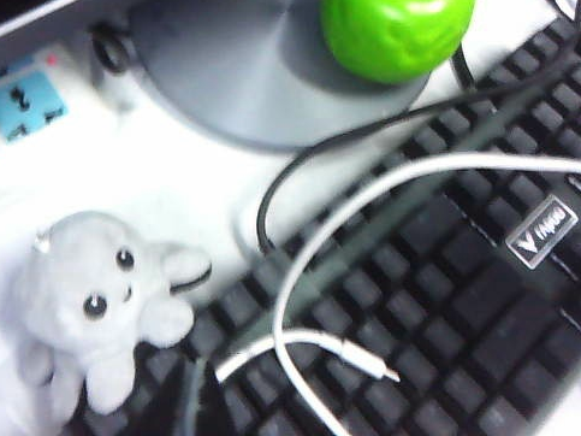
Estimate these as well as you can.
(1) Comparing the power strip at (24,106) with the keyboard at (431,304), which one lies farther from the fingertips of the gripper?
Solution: power strip
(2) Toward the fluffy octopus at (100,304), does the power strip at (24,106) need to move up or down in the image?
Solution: down
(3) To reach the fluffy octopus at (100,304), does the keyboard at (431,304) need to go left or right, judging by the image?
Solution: left
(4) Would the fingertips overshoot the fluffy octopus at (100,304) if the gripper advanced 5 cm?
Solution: No.
